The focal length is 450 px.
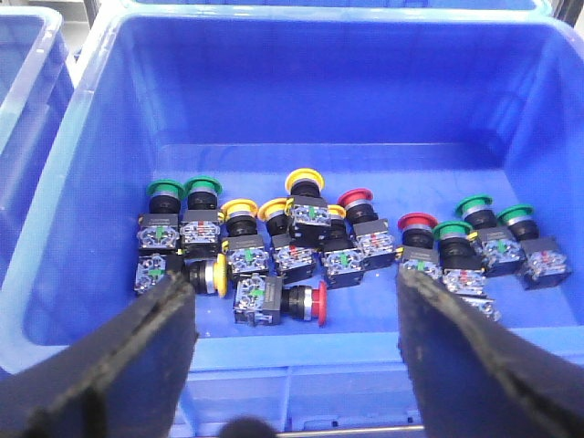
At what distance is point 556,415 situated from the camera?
61 mm

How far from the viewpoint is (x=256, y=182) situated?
0.492 metres

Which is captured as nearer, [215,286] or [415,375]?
[415,375]

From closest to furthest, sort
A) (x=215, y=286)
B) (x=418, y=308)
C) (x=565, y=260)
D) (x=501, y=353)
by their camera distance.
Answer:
1. (x=501, y=353)
2. (x=418, y=308)
3. (x=215, y=286)
4. (x=565, y=260)

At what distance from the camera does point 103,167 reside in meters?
0.341

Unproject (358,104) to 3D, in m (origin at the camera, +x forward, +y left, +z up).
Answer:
(0.490, -0.072, 0.103)

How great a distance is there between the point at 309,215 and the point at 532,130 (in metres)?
0.257

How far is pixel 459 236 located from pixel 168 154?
0.322 m

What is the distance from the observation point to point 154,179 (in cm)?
48.4

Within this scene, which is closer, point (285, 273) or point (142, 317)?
point (142, 317)

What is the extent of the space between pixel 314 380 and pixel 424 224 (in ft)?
0.728

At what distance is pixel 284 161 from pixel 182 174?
4.51 inches

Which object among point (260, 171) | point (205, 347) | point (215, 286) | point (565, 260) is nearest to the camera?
point (205, 347)

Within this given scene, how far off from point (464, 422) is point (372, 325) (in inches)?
12.68

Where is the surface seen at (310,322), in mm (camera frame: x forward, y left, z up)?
(392, -16, -108)

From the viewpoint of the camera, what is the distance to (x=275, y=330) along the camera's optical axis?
0.387 meters

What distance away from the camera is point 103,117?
34.5 centimetres

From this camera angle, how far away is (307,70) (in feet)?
1.480

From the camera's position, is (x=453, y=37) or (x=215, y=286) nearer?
(x=215, y=286)

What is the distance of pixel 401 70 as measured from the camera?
0.458m

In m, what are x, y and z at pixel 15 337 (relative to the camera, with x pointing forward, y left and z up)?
(0.213, 0.131, -0.065)

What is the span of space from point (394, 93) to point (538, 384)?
0.444 meters

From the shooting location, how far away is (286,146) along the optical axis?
0.528 meters
